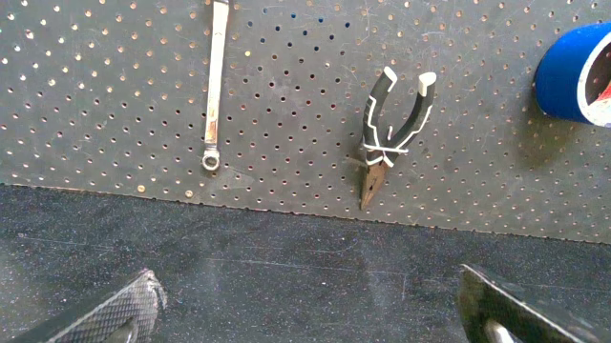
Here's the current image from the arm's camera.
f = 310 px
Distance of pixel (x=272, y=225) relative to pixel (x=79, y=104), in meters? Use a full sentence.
The actual distance between pixel (x=79, y=104) and pixel (x=272, y=225) is close to 0.241 m.
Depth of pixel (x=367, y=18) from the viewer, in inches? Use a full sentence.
The depth of pixel (x=367, y=18) is 11.7 in.
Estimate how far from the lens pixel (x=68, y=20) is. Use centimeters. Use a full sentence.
The range from the camera to pixel (x=68, y=20) is 28.8 cm.
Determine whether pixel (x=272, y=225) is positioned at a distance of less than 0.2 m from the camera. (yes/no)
No.
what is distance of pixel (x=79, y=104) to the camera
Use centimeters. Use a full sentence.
The distance between the lens and pixel (x=79, y=104) is 31.8 cm.
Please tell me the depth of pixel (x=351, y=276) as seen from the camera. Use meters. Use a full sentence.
From the viewpoint of this photo, pixel (x=351, y=276) is 0.314 m away.
